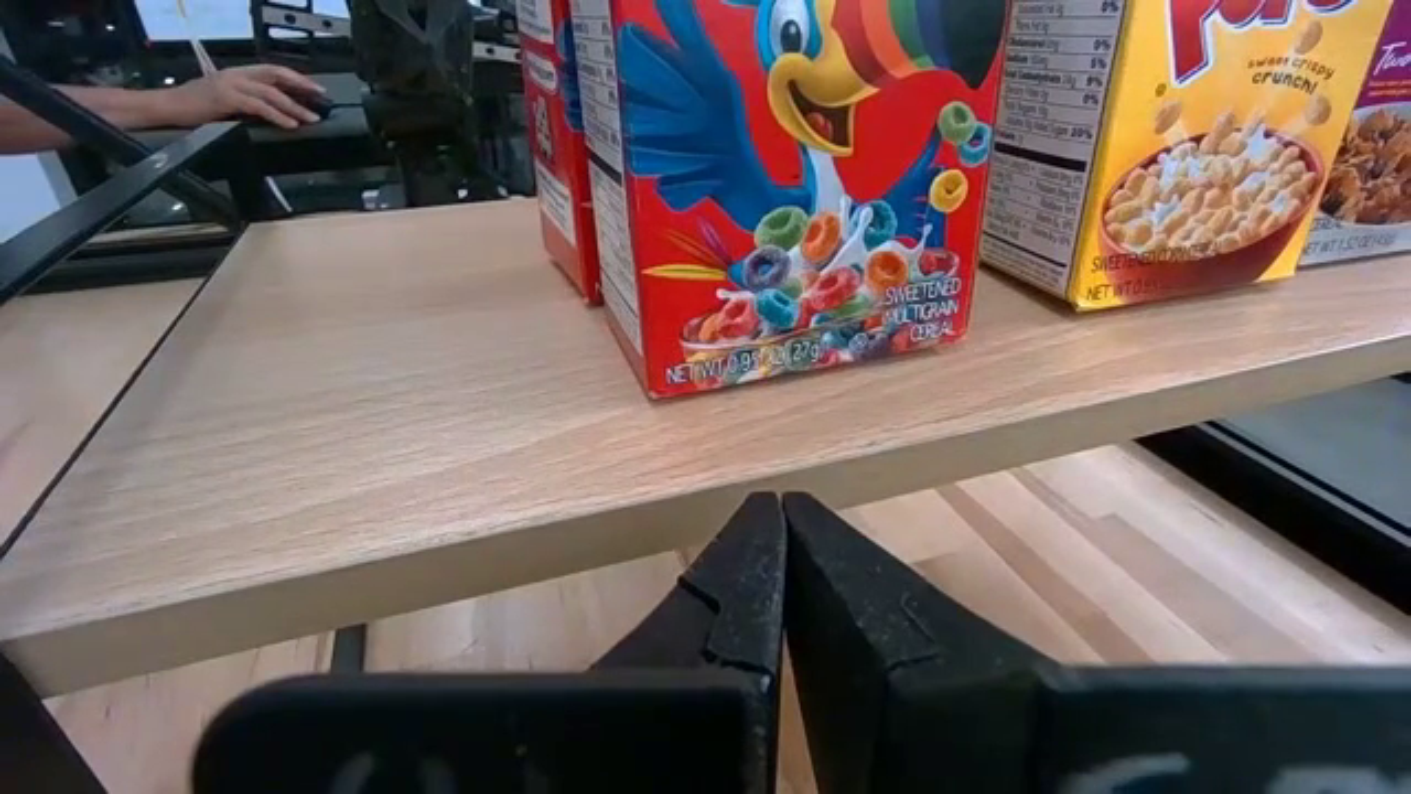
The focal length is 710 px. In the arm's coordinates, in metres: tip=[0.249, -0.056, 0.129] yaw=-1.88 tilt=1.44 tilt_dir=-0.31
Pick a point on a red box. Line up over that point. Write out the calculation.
Red box: pixel (805, 179)
Spot straight below the gripper: (786, 520)
Offset right in the picture ≈ 0.005 m
Offset up in the picture ≈ 0.044 m
Picture right, in the arm's axes = (cos(yaw), sin(yaw)) = (cos(-1.88), sin(-1.88)) = (-0.304, -0.953)
Picture up, in the arm's axes = (-sin(yaw), cos(yaw)) = (0.953, -0.304)
Move = offset right * picture right + offset up * picture up = 0.005 * (-0.304, -0.953) + 0.044 * (0.953, -0.304) = (0.040, -0.018) m
New position = tip + move = (0.249, -0.056) + (0.040, -0.018) = (0.289, -0.074) m
Length of the move = sqrt(0.040^2 + (-0.018)^2) = 0.044 m
Already lined up (within 0.02 m)? 0.044 >= 0.02, so no
